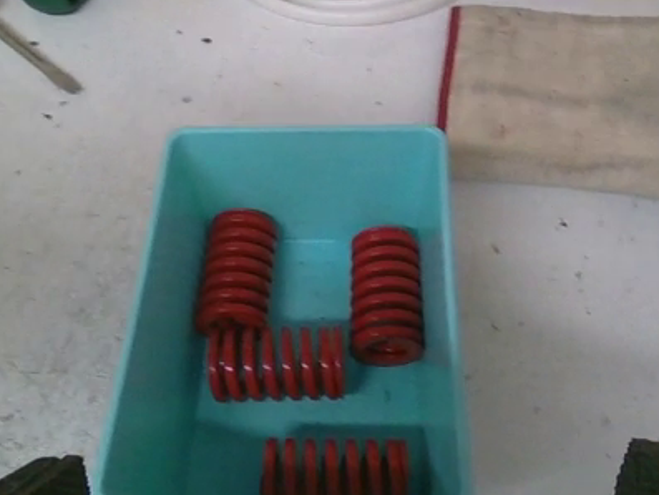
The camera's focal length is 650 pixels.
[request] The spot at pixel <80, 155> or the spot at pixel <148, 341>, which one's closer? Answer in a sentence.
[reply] The spot at pixel <148, 341> is in front.
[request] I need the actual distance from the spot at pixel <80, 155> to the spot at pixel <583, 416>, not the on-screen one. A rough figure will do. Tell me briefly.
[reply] Straight line: 275 mm.
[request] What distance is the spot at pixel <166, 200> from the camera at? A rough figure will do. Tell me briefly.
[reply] Looks like 240 mm.
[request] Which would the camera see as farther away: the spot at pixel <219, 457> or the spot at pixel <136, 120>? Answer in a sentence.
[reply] I'd go with the spot at pixel <136, 120>.
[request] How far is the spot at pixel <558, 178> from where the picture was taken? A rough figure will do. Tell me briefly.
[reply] Roughly 309 mm.
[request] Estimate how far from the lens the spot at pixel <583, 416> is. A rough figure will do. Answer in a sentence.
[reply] I'd say 257 mm.
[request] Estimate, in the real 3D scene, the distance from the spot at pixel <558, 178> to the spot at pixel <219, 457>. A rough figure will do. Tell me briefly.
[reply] 200 mm
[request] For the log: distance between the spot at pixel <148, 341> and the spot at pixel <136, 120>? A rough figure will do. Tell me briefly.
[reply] ~175 mm
